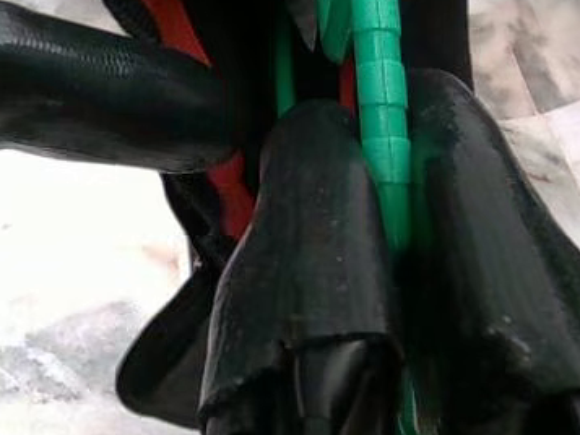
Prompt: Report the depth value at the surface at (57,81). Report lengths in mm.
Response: ~92 mm

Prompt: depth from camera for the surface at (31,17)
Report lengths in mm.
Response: ~92 mm

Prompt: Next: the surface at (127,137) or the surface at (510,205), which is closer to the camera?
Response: The surface at (510,205)

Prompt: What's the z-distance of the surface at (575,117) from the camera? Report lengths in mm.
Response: ~1210 mm

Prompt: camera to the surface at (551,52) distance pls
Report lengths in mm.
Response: ~1313 mm

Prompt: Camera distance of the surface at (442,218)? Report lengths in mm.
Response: ~66 mm

